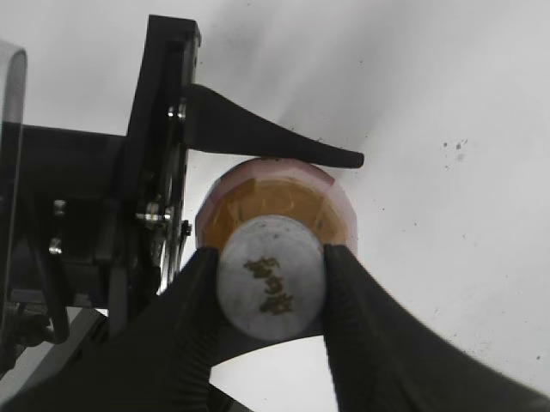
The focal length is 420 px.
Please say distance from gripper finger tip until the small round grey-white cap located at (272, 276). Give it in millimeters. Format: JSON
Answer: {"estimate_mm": 16}
